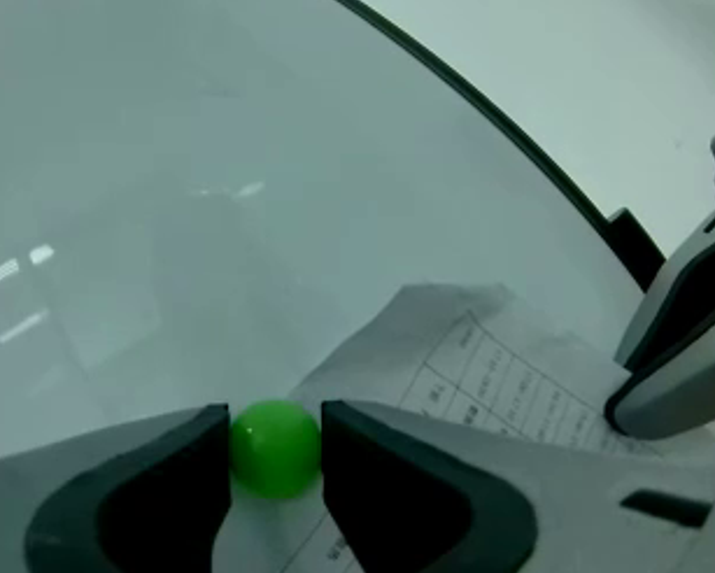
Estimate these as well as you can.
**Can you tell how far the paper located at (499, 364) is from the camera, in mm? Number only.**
156

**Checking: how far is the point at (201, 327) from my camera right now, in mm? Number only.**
113

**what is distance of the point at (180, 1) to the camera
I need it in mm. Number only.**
180

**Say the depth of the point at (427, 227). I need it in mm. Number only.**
174

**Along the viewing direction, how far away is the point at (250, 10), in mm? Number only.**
202

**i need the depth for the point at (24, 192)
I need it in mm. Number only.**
98

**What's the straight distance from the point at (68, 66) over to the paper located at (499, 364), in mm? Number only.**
266

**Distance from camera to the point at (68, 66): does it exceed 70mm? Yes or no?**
Yes

